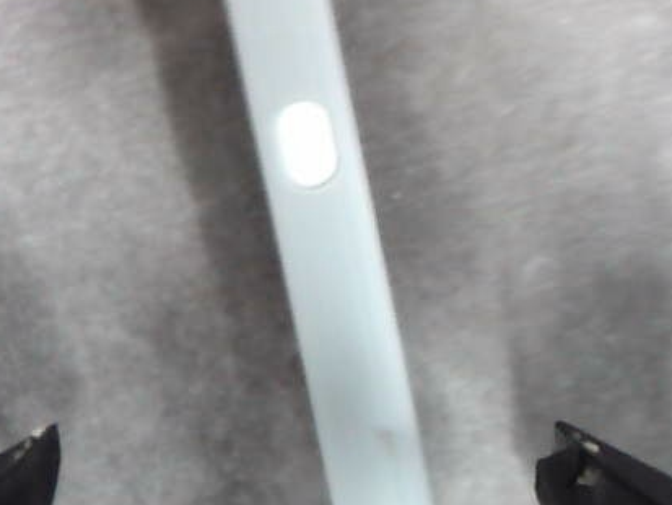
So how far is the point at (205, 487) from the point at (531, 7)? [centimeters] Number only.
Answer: 12.3
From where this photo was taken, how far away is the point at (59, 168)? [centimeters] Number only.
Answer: 15.4
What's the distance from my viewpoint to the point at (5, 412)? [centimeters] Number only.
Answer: 14.5
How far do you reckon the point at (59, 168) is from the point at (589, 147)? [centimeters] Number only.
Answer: 11.2
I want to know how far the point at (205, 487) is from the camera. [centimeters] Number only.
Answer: 14.5
